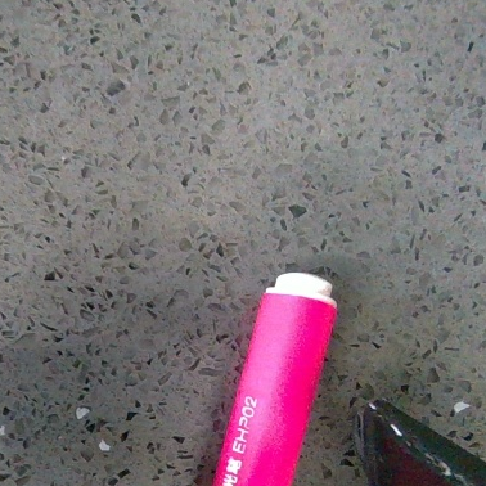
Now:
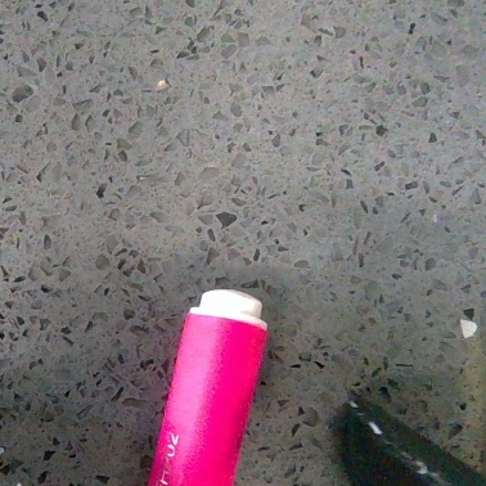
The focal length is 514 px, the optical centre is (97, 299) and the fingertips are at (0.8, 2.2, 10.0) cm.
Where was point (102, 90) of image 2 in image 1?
[188, 89]
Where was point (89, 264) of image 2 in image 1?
[172, 245]
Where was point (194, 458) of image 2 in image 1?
[272, 418]
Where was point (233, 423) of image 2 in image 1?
[306, 390]
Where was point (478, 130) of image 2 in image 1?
out of view
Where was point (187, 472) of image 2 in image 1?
[264, 431]
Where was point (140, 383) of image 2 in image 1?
[215, 355]
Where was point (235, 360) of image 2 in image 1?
[310, 334]
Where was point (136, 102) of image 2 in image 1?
[220, 101]
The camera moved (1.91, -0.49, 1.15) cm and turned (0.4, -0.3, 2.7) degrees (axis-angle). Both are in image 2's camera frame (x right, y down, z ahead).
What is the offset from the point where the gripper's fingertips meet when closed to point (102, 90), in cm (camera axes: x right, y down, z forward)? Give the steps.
In image 1: (188, 89)
Lens distortion: small
Without the rotation = (188, 89) rotated by (-0.4, 0.3, -2.7) degrees = (181, 89)
Parallax in x = 181 - 102 = 79 px
Pixels from centre = 181 - 97 = 84 px
Depth = (focal length · move right - pixels from centre · move ahead) / parallax = (514 · 1.91 - 84 · 1.15) / 79 = (981.74 - 96.6) / 79 = 885.14 / 79 = 11.2 cm
Right of the camera = (x - centre x) · depth / focal length = (102 - 97) · 11.2 / 514 = 0.1 cm
Down from the camera = (y - centre y) · depth / focal length = (90 - 299) · 11.2 / 514 = -4.6 cm
From the fingertips = (right, down, depth) - fingertips = (0.1, -4.6, 11.2) - (0.8, 2.2, 10.0) = (-0.7, -6.8, 1.2) cm
Between the fingers? no
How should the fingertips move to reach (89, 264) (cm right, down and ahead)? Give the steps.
In image 1: (172, 245)
Lens distortion: small
Without the rotation = (172, 245) rotated by (-0.4, 0.3, -2.7) degrees = (172, 245)
Parallax in x = 172 - 89 = 83 px
Pixels from centre = 172 - 97 = 75 px
Depth = (focal length · move right - pixels from centre · move ahead) / parallax = (514 · 1.91 - 75 · 1.15) / 83 = (981.74 - 86.25) / 83 = 895.49 / 83 = 10.8 cm
Right of the camera = (x - centre x) · depth / focal length = (89 - 97) · 10.8 / 514 = -0.2 cm
Down from the camera = (y - centre y) · depth / focal length = (264 - 299) · 10.8 / 514 = -0.7 cm
From the fingertips = (right, down, depth) - fingertips = (-0.2, -0.7, 10.8) - (0.8, 2.2, 10.0) = (-1.0, -2.9, 0.8) cm
Between the fingers? no
